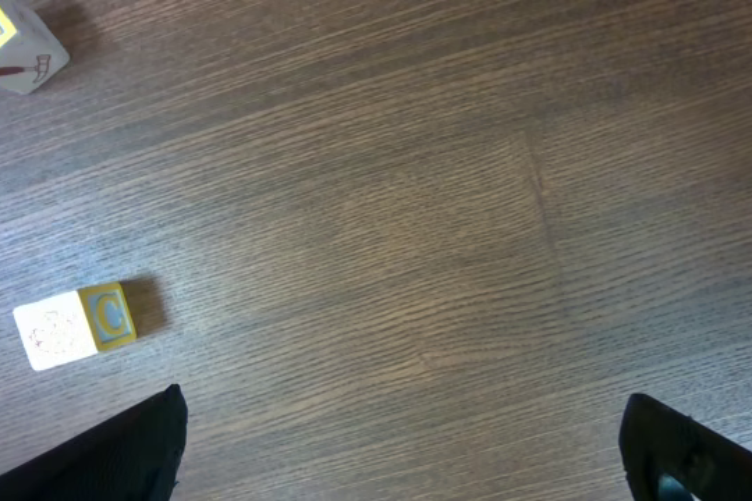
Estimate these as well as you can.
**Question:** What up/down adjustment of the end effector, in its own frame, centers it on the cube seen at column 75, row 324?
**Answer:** It's 3.9 centimeters down.

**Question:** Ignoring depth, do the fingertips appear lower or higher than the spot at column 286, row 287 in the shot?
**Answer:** In the shot, the fingertips appear lower than the spot at column 286, row 287.

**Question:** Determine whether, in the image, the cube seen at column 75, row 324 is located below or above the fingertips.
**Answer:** The cube seen at column 75, row 324 appears above the fingertips in the image.

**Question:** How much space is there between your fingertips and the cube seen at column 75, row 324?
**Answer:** That's about 17.3 centimeters.

